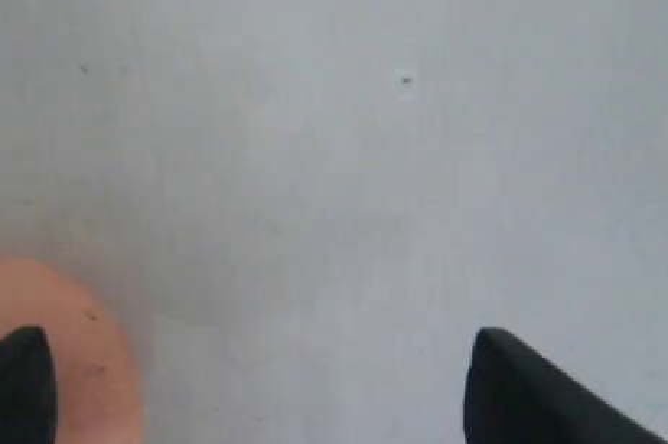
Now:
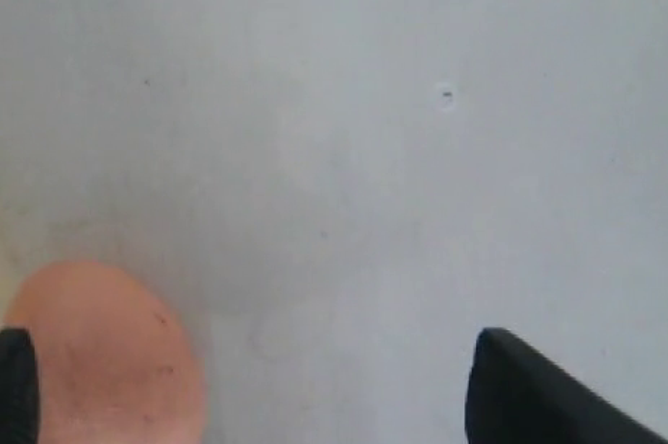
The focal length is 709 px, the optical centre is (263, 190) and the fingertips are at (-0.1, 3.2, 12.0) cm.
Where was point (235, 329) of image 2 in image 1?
[190, 336]
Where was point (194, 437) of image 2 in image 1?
out of view
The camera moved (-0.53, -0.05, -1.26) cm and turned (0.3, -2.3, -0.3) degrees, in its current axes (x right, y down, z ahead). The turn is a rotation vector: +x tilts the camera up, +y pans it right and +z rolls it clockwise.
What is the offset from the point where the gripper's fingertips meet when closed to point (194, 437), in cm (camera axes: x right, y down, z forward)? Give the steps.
Same point in image 1: out of view, so can't triangulate
Depth by eye: about 15.2 cm
Right of the camera = (x - centre x) * depth / focal length = (194 - 263) * 15.2 / 709 = -1.5 cm
Down from the camera = (y - centre y) * depth / focal length = (437 - 190) * 15.2 / 709 = 5.3 cm
From the fingertips = (right, down, depth) - fingertips = (-1.5, 5.3, 15.2) - (-0.1, 3.2, 12.0) = (-1.4, 2.1, 3.2) cm
Between the fingers? no
